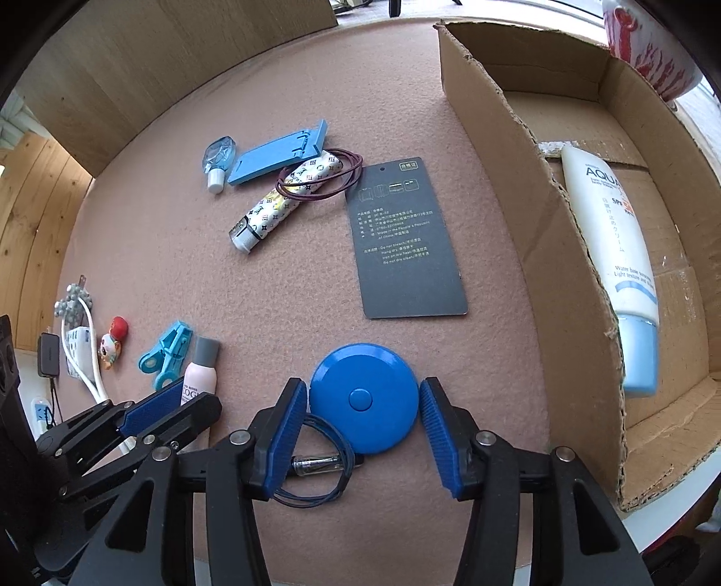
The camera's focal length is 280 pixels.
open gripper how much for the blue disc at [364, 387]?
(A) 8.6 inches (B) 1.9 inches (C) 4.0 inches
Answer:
B
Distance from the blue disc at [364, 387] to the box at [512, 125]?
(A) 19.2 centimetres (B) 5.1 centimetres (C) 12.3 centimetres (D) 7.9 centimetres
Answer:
C
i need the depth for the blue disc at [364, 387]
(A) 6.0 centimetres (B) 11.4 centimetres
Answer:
B
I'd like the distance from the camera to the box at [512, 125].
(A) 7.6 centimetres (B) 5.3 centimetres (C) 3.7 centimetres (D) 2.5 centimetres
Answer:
A
